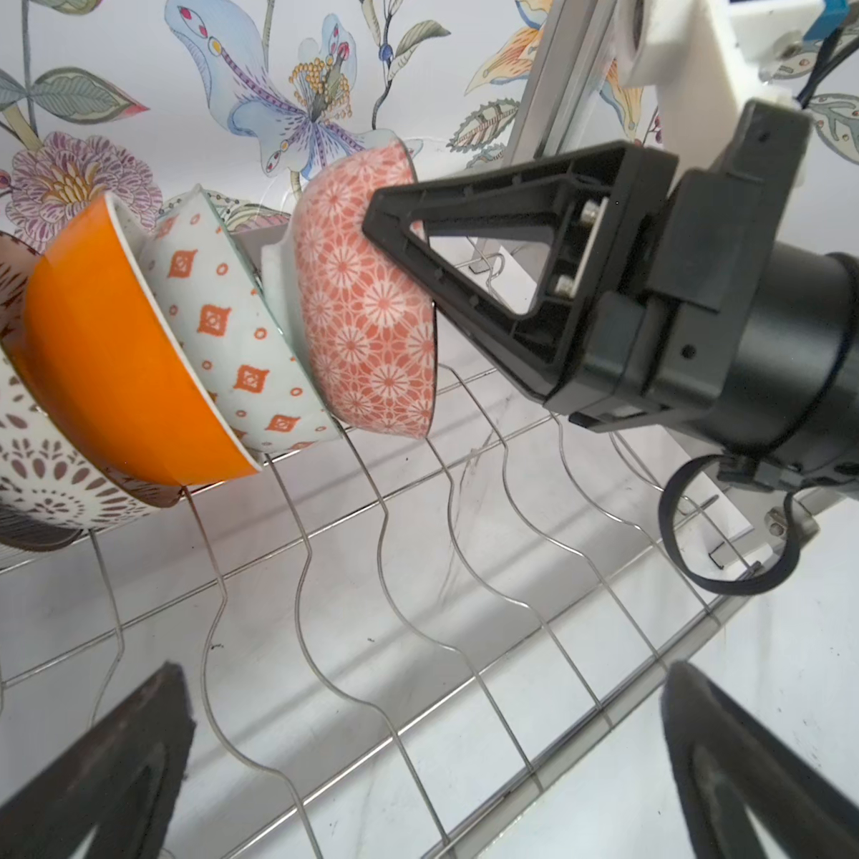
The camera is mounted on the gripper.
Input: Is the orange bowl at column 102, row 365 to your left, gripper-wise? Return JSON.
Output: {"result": true}
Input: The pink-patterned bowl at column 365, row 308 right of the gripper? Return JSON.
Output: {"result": false}
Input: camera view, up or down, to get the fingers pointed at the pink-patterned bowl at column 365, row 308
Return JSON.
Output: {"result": "up"}
